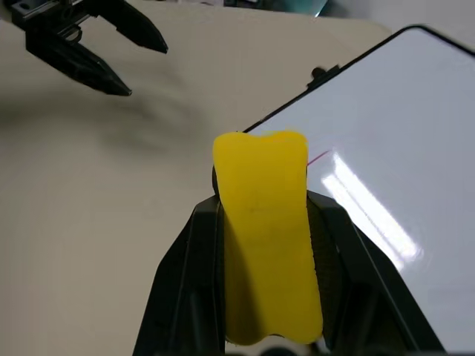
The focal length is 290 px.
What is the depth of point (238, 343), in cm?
7.5
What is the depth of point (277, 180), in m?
0.090
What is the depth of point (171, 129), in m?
0.319
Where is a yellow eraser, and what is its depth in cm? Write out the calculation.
Pixel: (271, 285)
Opposite edges: (260, 136), (274, 334)
Size in the image = √((274 − 260)² + (334 − 136)²) = 198 px
True size ≈ 5.8 cm
Distance from the camera = focal length × true size / size in the image = 290 × 5.8 / 198 = 8.5 cm
